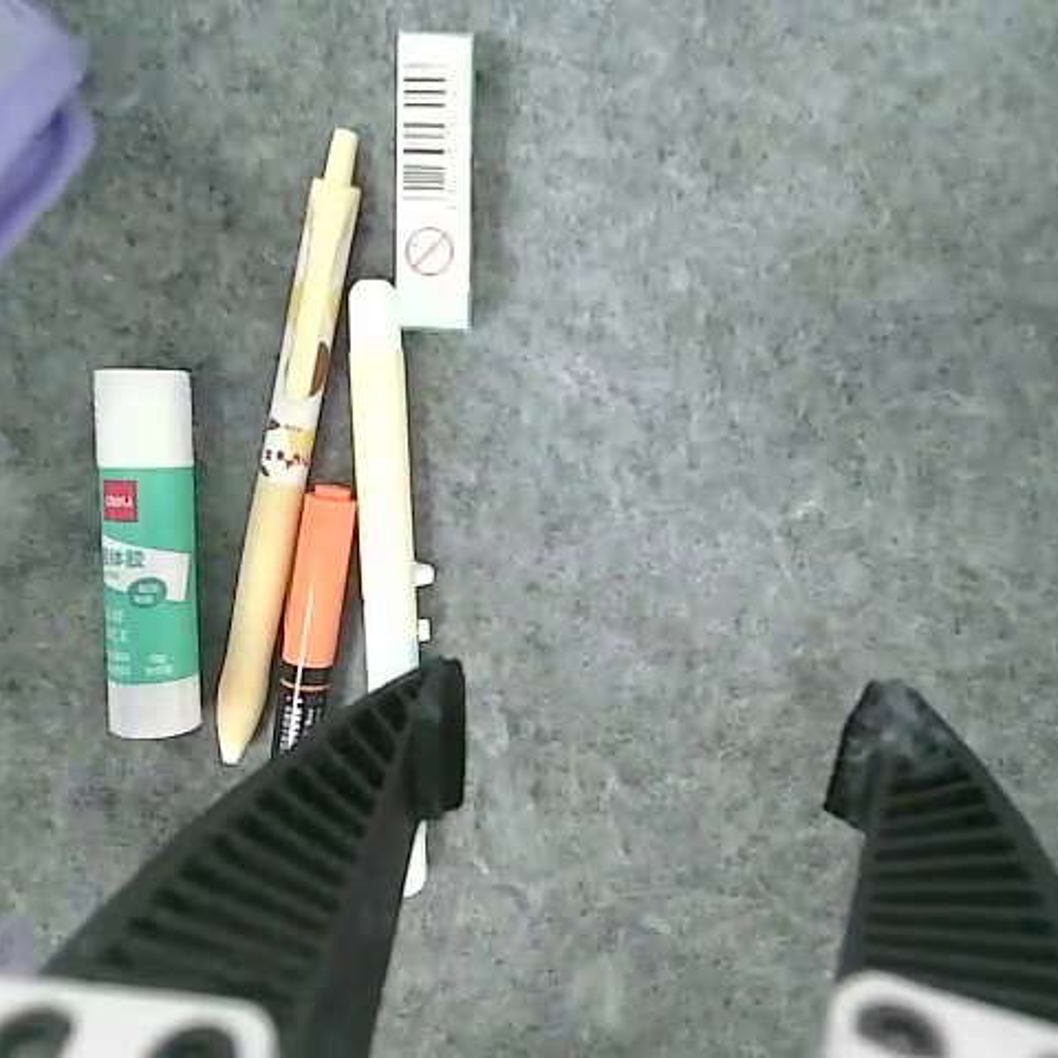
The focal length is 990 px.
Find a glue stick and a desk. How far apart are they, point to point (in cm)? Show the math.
Glue stick: at (144, 554), depth ≈ 21.7 cm
Desk: at (814, 331), depth ≈ 23.0 cm
Offset in the image plane ≈ 15.8 cm
Depth offset = 23.0 − 21.7 = 1.3 cm
Distance = √(offset in the image plane² + depth offset²) = √(15.8² + 1.3²) = 15.9 cm
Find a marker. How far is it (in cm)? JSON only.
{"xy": [318, 583], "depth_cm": 22.4}
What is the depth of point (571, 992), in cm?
24.3
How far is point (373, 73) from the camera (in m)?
0.225
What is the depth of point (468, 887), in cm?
24.1
